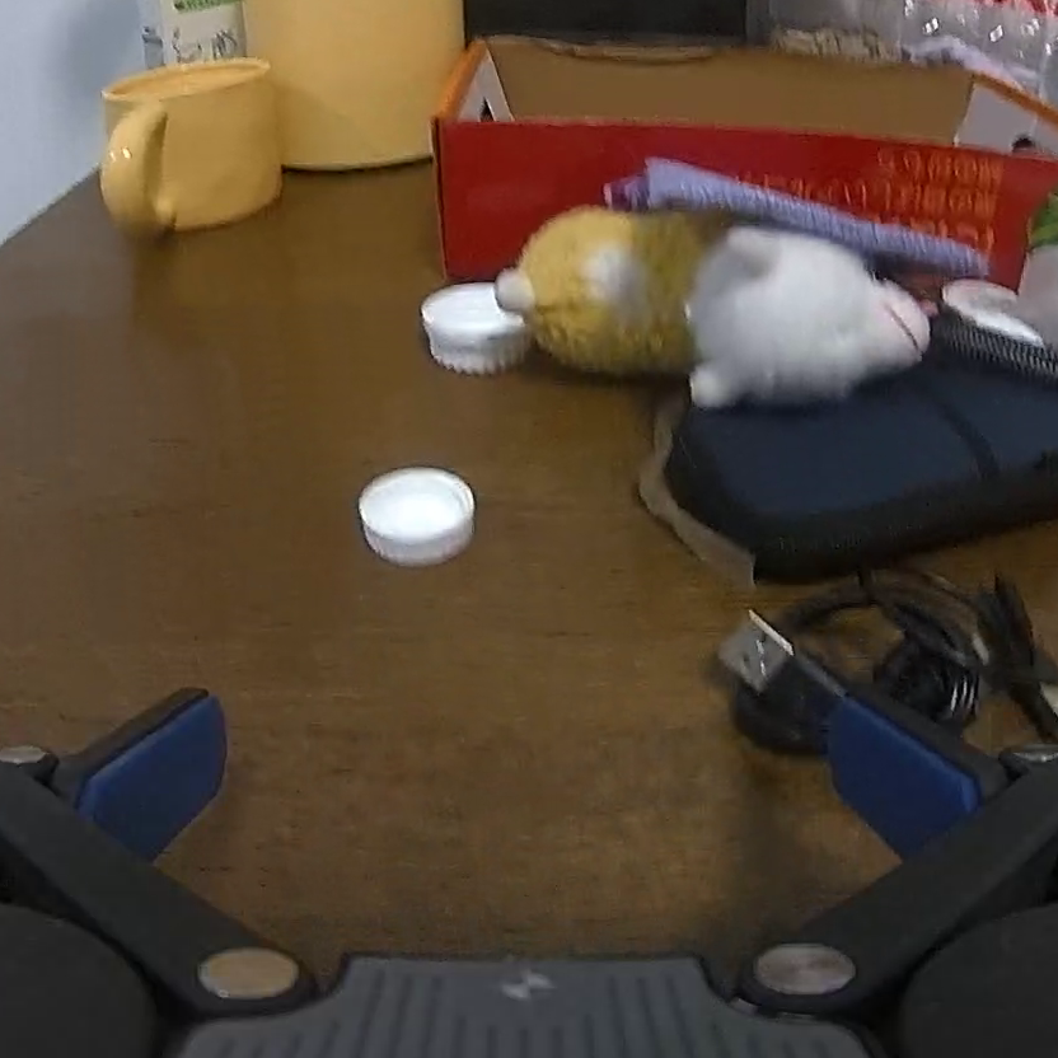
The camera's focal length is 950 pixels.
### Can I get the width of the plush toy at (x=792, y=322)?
Around 4.3 cm

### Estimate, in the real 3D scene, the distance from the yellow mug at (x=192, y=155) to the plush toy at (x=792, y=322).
Around 34.9 cm

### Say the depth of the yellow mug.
Around 45.1 cm

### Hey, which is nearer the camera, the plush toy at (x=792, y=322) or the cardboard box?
The plush toy

